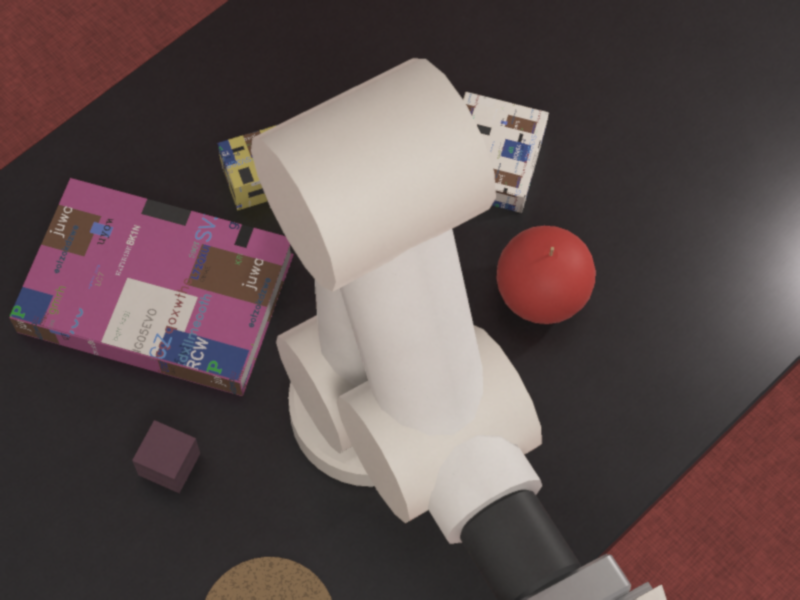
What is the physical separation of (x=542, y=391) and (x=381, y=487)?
0.713 feet

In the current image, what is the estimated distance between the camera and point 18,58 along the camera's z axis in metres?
2.398

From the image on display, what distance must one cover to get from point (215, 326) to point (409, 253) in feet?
1.193

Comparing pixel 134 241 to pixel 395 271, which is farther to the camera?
pixel 134 241

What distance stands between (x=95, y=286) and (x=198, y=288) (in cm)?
7.9

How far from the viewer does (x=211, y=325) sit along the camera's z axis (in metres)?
1.160

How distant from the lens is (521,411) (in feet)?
3.156

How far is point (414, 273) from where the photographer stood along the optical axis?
0.842 m

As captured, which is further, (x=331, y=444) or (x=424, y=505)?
(x=331, y=444)

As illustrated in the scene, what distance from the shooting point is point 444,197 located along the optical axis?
0.802 metres

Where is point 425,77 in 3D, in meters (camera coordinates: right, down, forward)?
(0.013, -0.118, 0.807)

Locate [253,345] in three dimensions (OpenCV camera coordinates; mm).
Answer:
(-111, 34, 1155)

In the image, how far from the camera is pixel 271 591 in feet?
3.610

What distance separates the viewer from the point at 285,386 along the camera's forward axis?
117.1 cm

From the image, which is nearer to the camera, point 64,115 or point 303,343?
point 303,343

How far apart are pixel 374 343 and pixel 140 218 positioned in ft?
1.219

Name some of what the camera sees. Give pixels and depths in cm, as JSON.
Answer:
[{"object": "block", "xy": [166, 456], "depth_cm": 111.0}]

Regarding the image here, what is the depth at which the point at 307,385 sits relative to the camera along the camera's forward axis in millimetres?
1046
